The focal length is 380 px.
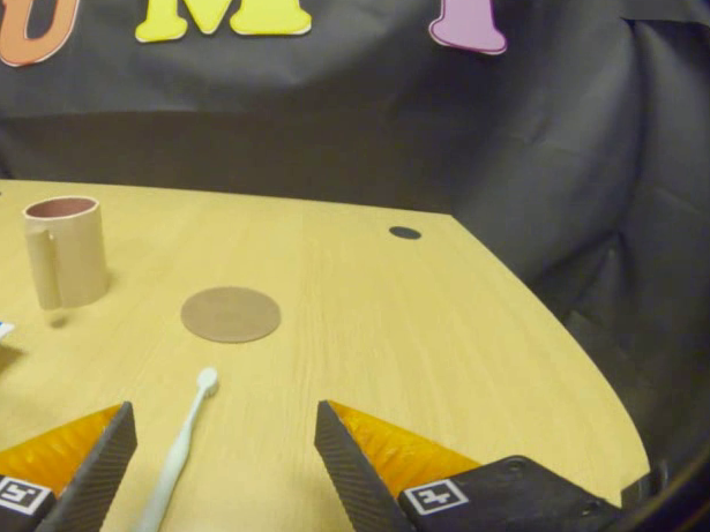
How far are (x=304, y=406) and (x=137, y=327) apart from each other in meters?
0.16

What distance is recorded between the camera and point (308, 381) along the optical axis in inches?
9.94

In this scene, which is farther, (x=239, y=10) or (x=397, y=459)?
(x=239, y=10)

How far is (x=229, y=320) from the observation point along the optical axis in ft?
0.99

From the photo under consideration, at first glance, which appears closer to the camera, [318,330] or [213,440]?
[213,440]

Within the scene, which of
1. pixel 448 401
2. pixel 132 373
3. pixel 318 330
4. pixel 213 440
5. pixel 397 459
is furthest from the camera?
pixel 318 330

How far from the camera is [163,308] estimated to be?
0.30 metres

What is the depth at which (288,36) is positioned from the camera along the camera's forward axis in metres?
0.55

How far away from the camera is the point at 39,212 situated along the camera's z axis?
0.834 feet

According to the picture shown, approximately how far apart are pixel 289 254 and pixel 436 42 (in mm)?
503

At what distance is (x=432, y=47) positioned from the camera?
1.800 feet

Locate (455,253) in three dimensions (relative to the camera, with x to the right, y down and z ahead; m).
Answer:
(0.152, -0.019, 0.538)

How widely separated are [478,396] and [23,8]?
127.8 cm

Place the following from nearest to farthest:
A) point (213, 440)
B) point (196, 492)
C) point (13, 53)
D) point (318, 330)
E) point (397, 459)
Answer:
point (397, 459), point (196, 492), point (213, 440), point (318, 330), point (13, 53)

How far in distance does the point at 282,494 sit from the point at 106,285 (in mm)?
273

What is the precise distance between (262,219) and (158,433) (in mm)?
437

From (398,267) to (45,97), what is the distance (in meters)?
0.86

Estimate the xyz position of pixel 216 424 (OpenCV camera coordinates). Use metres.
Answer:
(-0.077, 0.114, 0.199)

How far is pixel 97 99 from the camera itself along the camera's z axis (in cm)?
56.5

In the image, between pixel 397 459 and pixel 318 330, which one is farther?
pixel 318 330

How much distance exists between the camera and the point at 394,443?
0.388 ft

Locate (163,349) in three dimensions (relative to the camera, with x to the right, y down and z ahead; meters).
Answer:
(-0.142, 0.076, 0.249)

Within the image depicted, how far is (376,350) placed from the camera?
29.9 cm
